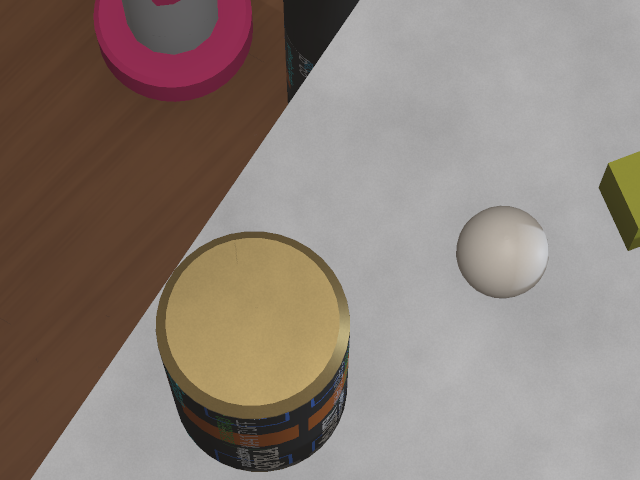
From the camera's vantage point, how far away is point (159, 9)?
1.35 metres

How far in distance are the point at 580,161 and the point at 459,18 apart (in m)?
0.09

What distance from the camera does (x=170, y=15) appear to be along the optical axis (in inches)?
53.63

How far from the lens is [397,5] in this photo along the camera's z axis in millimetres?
919

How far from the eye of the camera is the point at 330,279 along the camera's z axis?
765 mm

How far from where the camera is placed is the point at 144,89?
4.708ft

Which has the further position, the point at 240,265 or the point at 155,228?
the point at 155,228

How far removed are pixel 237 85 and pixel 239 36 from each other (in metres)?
0.04

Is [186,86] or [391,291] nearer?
[391,291]

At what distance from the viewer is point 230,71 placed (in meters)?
1.44

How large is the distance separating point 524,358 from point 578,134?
10.7 centimetres

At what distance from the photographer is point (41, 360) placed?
1393 millimetres

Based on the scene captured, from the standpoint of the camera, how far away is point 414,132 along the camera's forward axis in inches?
35.42

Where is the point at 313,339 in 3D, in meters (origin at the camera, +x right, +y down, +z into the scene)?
(-0.002, 0.038, 0.756)

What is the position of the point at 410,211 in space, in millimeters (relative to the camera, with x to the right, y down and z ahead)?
(40, -13, 888)

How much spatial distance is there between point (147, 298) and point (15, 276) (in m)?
0.10

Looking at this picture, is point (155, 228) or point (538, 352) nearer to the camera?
point (538, 352)
